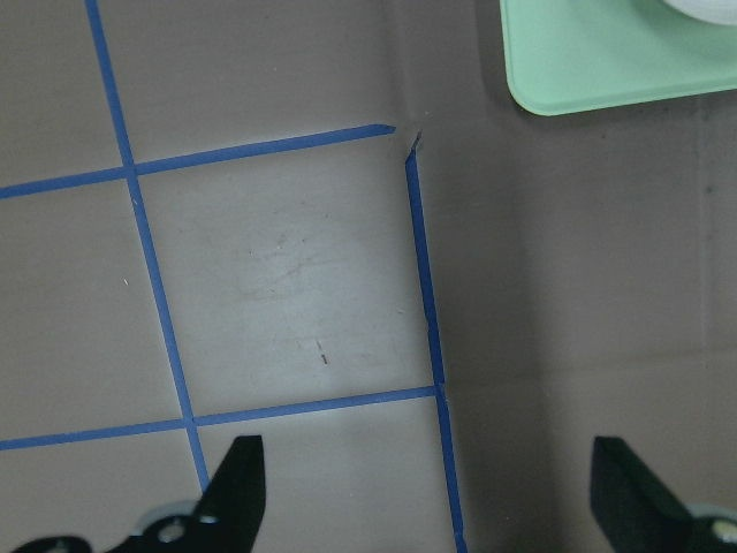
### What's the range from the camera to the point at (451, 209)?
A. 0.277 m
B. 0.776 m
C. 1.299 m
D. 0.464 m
D

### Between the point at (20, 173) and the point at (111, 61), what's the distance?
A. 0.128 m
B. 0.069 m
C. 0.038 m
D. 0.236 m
A

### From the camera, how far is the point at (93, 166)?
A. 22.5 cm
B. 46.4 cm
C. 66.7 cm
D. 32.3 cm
B

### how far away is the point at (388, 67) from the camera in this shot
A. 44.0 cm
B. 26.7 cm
A

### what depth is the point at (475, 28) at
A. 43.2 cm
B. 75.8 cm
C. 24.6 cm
A

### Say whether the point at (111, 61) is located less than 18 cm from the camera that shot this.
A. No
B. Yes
A

